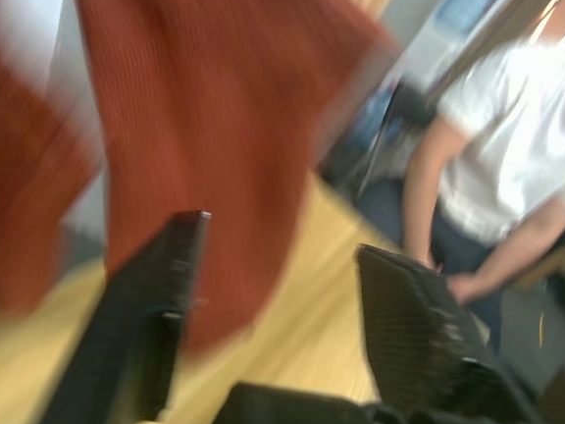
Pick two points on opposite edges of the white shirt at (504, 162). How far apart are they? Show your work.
Physical size ≈ 41.5 cm
Endpoints: (504, 46), (504, 238)
Size in the image = 238 - 46 = 192 px
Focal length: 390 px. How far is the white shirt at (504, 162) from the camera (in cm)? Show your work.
Depth = focal length * physical size / size in the image = 390 * 41.5 / 192 = 84.3 cm
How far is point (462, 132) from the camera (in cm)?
82.5
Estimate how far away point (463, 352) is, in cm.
6.1
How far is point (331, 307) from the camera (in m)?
0.325
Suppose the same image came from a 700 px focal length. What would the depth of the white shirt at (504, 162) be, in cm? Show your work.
Depth = focal length * physical size / size in the image = 700 * 41.5 / 192 = 151.3 cm
